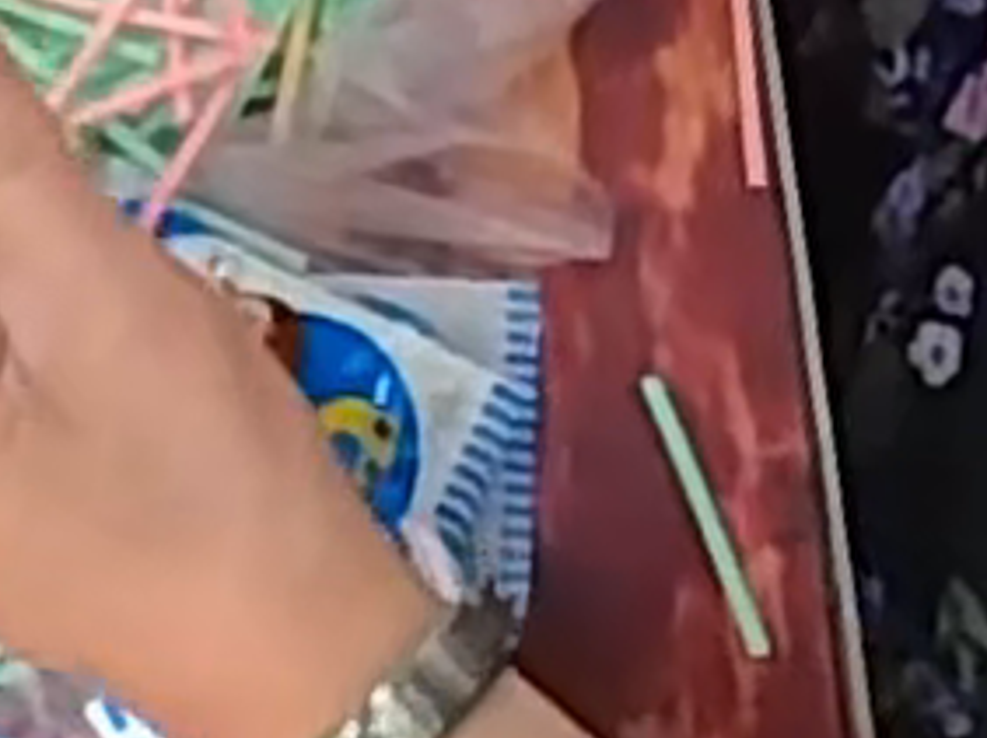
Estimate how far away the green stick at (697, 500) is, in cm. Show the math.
Edges: (647, 372), (765, 660)
True size: about 6.3 cm
Apparent size = sqrt((765 - 647)^2 + (660 - 372)^2) = 311 px
Focal length: about 2520 px
Depth = focal length * true size / apparent size = 2520 * 6.3 / 311 = 51.0 cm
